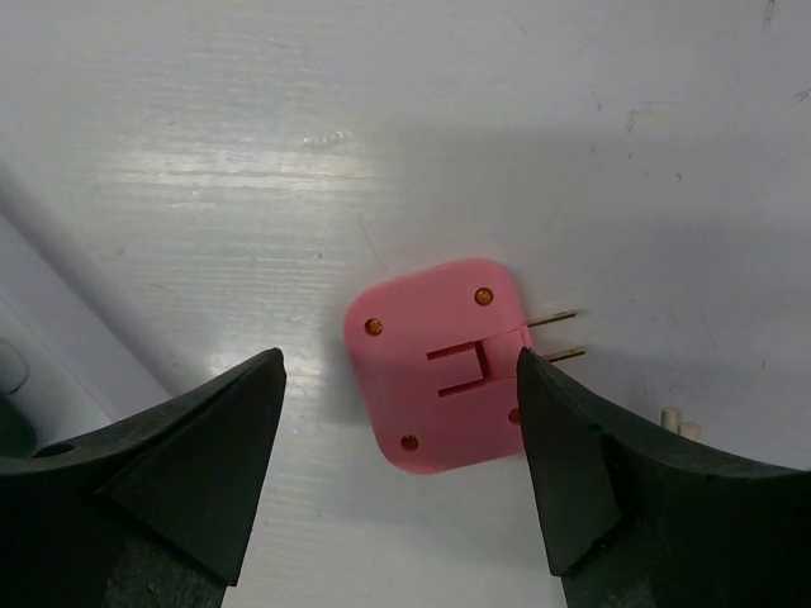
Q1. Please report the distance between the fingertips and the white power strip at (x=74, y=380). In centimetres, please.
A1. 10.1 cm

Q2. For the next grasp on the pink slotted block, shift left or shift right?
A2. right

